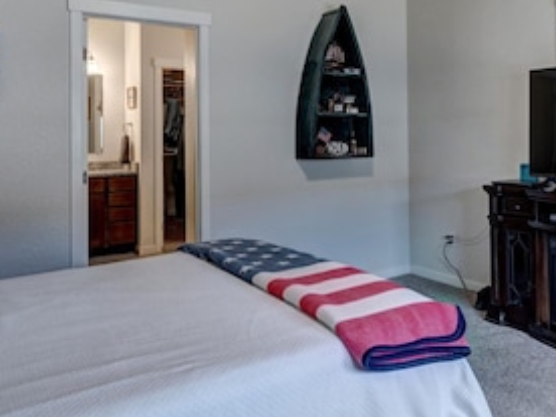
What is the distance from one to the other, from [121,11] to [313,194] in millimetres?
1789

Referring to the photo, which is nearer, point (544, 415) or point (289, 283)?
point (289, 283)

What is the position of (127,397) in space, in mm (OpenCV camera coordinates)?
(-292, 385, 1358)

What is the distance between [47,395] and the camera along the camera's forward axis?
1416 millimetres

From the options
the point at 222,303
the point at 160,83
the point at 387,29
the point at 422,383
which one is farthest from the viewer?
the point at 160,83

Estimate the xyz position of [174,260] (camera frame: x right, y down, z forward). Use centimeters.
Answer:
(-41, 21, 263)

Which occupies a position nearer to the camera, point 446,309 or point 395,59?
point 446,309

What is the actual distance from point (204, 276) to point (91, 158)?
444 cm

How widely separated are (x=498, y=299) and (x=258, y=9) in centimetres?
255

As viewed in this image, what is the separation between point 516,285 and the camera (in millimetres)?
3281

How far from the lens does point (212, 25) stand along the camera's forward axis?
382 cm

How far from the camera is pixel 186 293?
2.13 metres

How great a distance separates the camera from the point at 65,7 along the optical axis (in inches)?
135

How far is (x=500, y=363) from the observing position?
2.88 meters

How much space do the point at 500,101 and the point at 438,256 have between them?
137cm

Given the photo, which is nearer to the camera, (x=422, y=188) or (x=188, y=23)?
(x=188, y=23)

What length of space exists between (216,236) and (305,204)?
0.69m

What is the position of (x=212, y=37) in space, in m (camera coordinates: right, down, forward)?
(-0.42, -1.16, 3.83)

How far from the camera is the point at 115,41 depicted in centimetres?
613

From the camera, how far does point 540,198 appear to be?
2968 millimetres

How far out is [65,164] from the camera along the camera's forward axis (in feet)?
11.6

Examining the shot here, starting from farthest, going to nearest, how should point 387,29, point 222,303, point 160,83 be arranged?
point 160,83, point 387,29, point 222,303

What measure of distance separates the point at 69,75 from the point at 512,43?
279 centimetres
